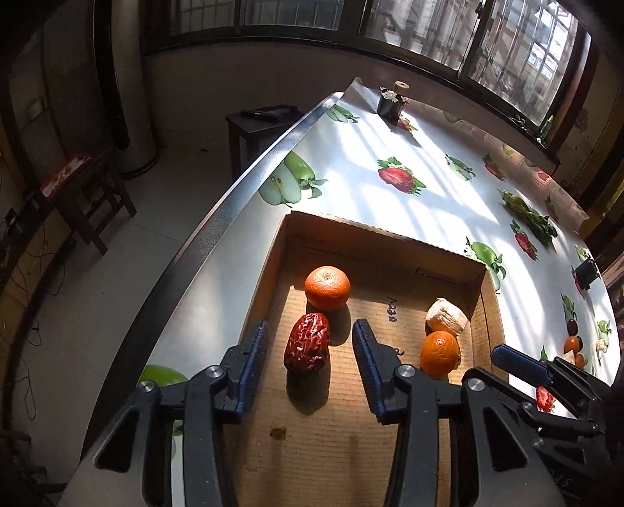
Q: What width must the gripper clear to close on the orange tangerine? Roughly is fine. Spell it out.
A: three centimetres
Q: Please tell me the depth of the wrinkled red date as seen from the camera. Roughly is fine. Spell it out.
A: fourteen centimetres
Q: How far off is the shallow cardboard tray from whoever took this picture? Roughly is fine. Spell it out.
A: nineteen centimetres
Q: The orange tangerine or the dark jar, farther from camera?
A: the dark jar
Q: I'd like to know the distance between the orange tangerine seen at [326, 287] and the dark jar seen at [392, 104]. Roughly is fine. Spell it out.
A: forty-seven centimetres
